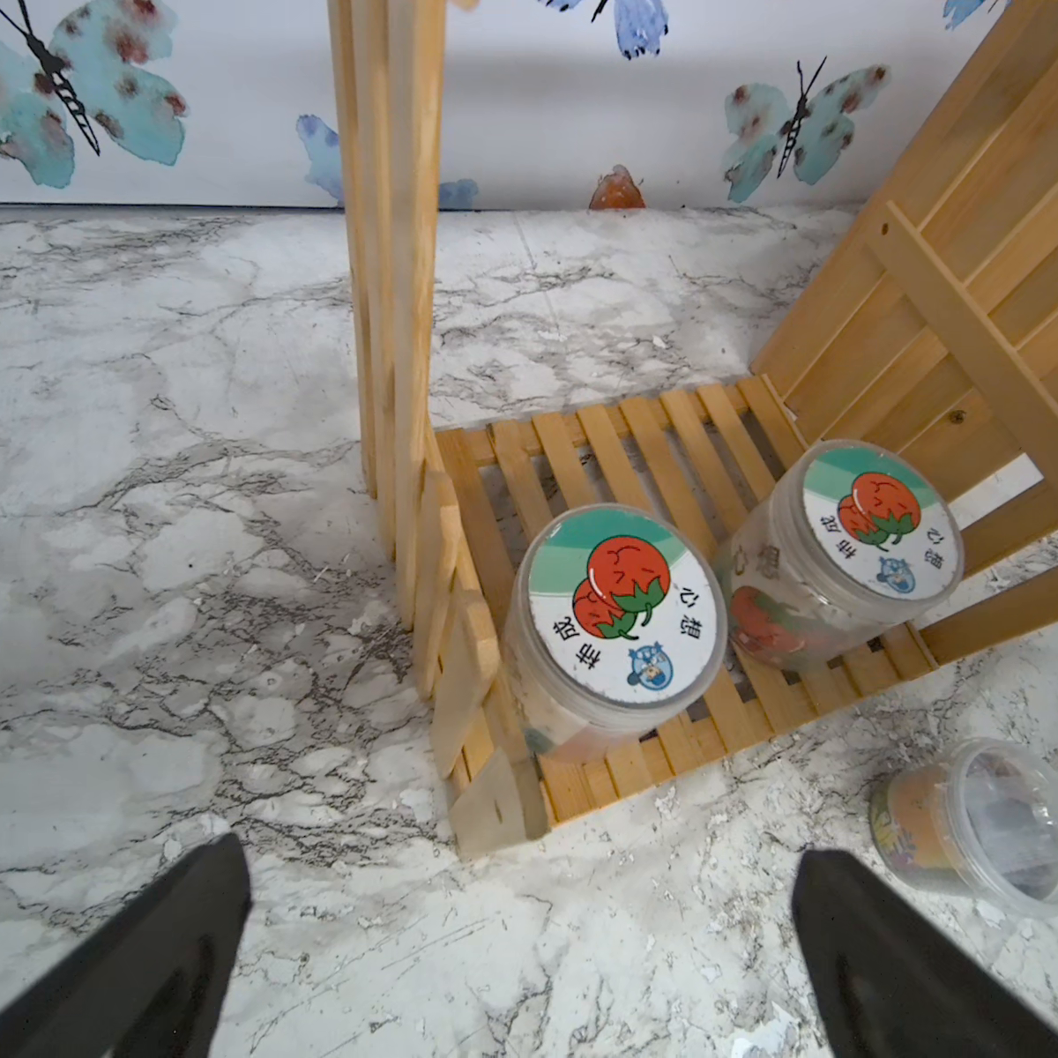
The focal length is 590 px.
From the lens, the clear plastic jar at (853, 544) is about 10.1 in away.
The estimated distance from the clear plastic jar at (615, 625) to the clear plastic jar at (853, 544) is 4.7 in.
